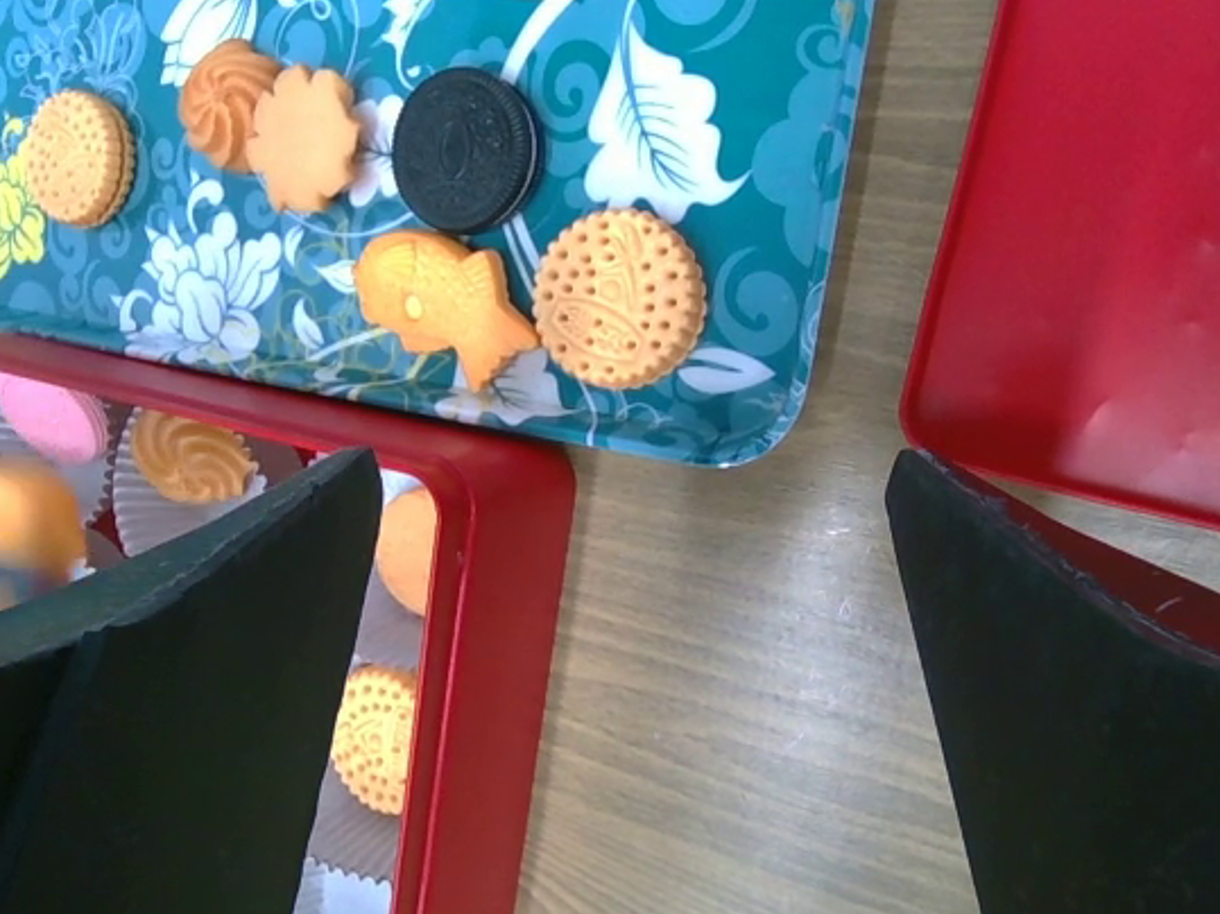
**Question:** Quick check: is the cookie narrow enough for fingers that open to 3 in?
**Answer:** Yes

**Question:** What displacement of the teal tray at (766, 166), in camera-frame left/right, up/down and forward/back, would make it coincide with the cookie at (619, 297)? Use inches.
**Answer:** 1.5 left, 1.3 down, 0.2 forward

